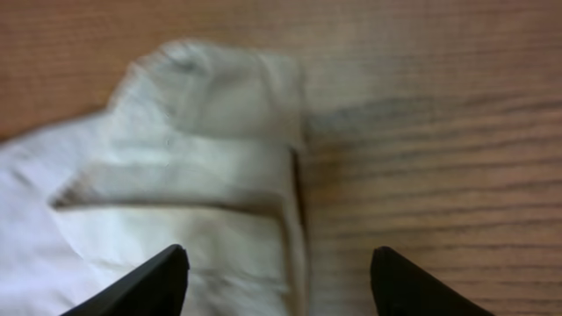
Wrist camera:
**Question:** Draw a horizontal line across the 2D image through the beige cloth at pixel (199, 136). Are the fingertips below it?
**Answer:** Yes.

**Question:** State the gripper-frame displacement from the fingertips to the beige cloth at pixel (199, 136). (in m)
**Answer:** Shift 0.040 meters left, 0.020 meters up and 0.065 meters forward.

